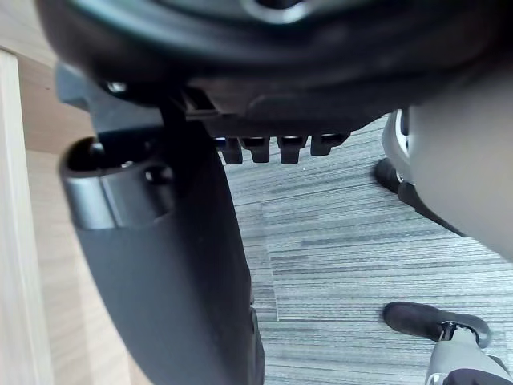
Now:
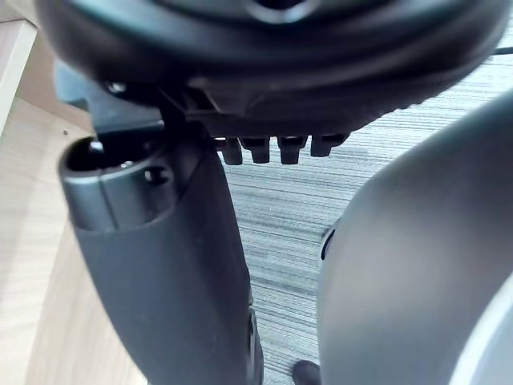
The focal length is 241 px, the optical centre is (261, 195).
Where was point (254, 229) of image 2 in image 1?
[295, 195]
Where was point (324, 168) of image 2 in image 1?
hidden
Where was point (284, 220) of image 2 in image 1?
[323, 174]
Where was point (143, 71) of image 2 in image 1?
on the gripper
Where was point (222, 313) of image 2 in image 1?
on the gripper
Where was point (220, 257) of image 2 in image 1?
on the gripper
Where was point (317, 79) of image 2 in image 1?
on the gripper
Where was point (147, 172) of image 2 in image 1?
on the gripper
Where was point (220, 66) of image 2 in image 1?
on the gripper
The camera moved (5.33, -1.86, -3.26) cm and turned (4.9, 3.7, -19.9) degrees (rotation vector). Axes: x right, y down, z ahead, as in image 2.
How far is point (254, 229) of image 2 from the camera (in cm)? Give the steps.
Same point in image 1: (295, 195)
Lens distortion: small
With the camera's turn undone = (295, 195) rotated by (-4.9, -3.7, 19.9) degrees = (274, 224)
Disparity in x = 274 - 254 = 20 px
Pixels from centre = 274 - 261 = 13 px
Depth = (focal length * move right - pixels from centre * move ahead) / disparity = (241 * 5.33 - 13 * (-3.26)) / 20 = (1284.53 - (-42.38)) / 20 = 1326.91 / 20 = 66.3 cm
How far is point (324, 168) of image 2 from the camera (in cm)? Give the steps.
Same point in image 1: hidden, so can't triangulate
Depth by eye: about 64.1 cm
